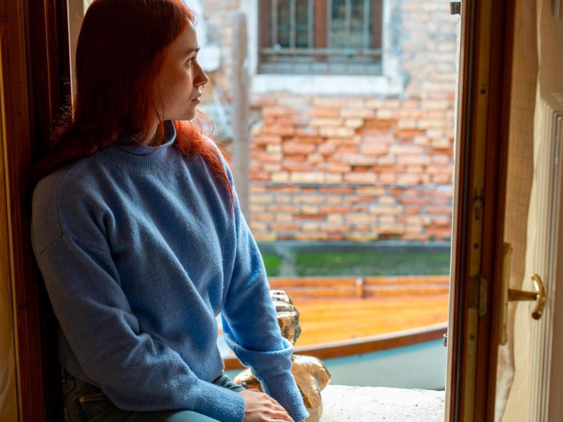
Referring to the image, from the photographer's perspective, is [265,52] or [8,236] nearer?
[8,236]

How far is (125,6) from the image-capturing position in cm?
99

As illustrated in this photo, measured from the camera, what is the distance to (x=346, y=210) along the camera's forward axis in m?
4.61

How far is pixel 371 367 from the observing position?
3.33 meters

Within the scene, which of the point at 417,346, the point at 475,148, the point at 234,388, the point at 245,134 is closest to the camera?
the point at 475,148

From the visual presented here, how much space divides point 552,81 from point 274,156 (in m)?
3.74

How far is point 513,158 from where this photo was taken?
0.89 metres

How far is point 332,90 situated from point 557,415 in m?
3.90

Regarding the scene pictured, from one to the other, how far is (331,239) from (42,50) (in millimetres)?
3710

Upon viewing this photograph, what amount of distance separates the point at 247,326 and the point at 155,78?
0.46 meters

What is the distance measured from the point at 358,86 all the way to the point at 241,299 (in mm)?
3546

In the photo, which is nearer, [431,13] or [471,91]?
[471,91]

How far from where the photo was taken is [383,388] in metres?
2.06

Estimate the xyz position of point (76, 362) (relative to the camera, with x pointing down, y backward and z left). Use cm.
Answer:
(23, -103, 31)

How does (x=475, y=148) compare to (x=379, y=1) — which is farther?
(x=379, y=1)

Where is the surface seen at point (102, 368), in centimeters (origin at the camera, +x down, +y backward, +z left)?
(22, -96, 25)

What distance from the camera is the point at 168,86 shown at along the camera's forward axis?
41.0 inches

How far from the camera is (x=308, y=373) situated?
1.75m

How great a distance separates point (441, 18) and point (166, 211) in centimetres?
387

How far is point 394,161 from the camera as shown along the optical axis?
180 inches

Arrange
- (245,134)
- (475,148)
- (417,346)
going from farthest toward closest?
1. (245,134)
2. (417,346)
3. (475,148)

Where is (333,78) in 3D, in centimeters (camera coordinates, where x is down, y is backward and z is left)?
(-89, -459, -35)

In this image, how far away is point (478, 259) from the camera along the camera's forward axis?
0.90m
